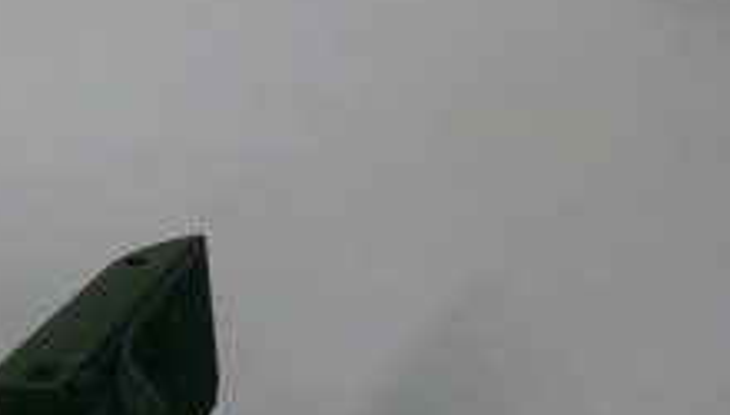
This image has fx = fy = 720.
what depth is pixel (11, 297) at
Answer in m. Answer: Approximately 0.161 m.
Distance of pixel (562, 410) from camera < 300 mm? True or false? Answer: True.
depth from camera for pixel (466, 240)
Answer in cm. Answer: Approximately 18.5 cm.
